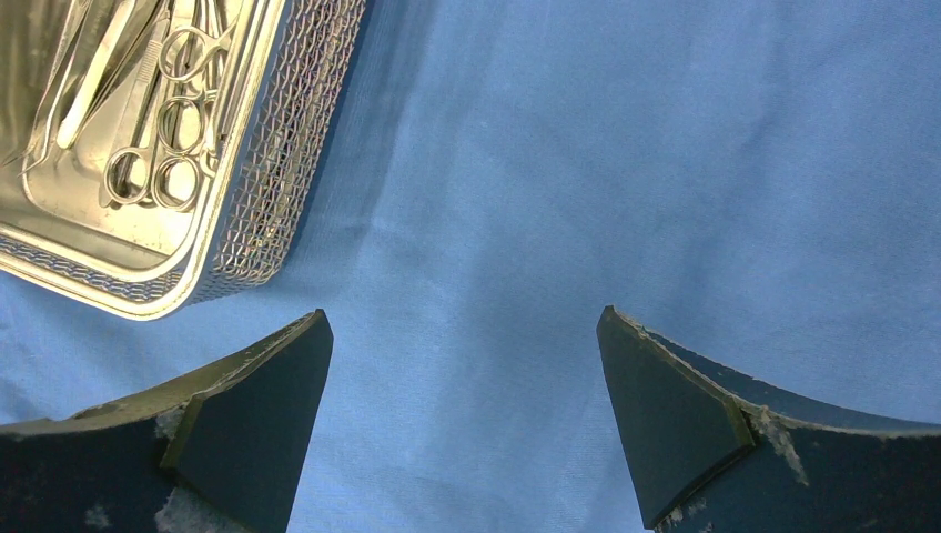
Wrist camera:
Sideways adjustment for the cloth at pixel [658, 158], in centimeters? 8.3 cm right.
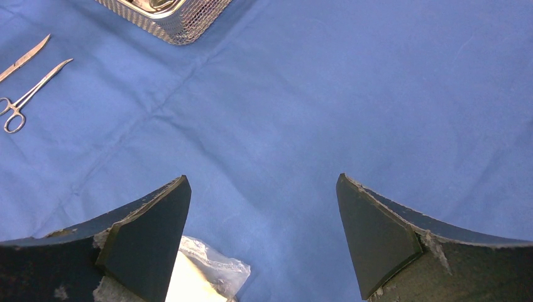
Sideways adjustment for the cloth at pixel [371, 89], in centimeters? 12.4 cm right.
